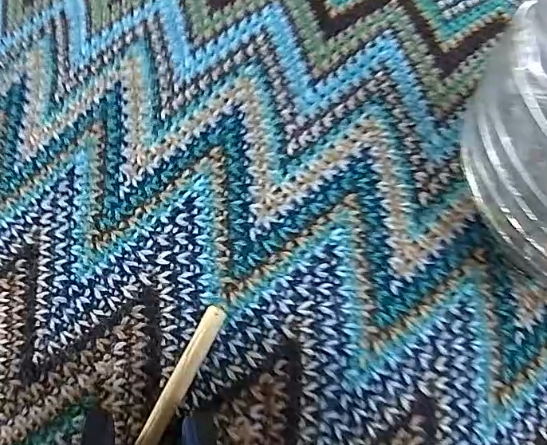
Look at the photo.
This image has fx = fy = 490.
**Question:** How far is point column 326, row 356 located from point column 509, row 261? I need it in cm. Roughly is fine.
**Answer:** 7 centimetres

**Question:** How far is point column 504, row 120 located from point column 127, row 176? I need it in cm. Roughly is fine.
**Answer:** 11 centimetres

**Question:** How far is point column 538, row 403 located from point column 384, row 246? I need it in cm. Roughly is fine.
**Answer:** 7 centimetres

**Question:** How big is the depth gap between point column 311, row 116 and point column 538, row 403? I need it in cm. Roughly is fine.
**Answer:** 4 centimetres

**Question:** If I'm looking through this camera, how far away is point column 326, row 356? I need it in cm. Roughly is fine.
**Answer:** 13 centimetres

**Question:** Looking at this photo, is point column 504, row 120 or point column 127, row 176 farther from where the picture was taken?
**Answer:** Point column 127, row 176

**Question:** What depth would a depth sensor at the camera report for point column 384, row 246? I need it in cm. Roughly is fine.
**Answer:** 14 centimetres

